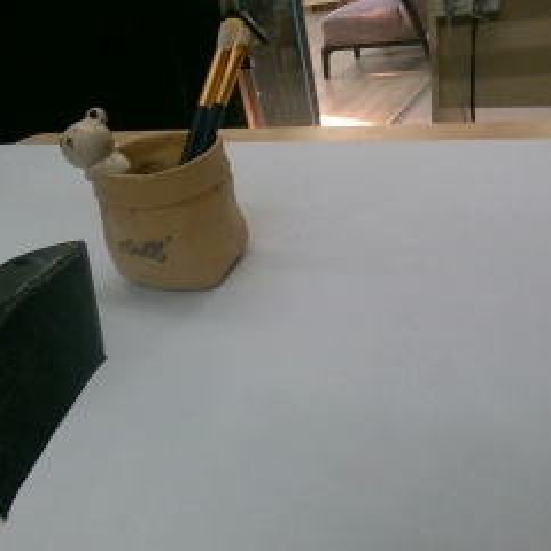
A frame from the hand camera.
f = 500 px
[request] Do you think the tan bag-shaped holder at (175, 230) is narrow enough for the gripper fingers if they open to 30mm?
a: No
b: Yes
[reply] a
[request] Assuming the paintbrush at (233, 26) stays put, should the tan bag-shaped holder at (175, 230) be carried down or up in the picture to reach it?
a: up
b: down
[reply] a
